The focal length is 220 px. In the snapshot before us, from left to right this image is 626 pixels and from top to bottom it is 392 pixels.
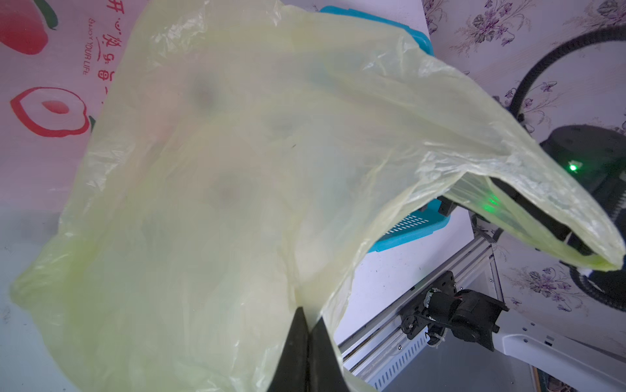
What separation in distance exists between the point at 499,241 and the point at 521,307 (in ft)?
0.664

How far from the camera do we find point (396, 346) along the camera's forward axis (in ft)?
1.630

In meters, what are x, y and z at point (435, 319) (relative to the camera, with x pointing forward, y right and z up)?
(0.508, 0.291, -0.273)

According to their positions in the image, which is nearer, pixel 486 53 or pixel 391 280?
pixel 391 280

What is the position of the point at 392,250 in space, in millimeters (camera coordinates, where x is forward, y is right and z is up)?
(505, 191, -122)

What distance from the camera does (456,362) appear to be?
59.2cm

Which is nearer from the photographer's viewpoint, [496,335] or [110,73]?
[110,73]

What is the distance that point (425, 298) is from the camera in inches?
20.97

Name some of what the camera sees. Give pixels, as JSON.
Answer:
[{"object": "yellow-green plastic bag", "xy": [220, 169]}]

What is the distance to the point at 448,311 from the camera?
487 millimetres

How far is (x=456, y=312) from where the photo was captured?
1.516 ft

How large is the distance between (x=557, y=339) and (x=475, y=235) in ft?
1.198

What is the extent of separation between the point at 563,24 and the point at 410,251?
0.548 metres

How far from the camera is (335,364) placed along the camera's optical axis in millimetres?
65

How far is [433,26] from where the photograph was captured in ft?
2.142

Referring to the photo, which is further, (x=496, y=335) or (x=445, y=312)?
(x=445, y=312)

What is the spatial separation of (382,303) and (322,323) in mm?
473

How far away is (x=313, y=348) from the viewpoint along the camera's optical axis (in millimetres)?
71
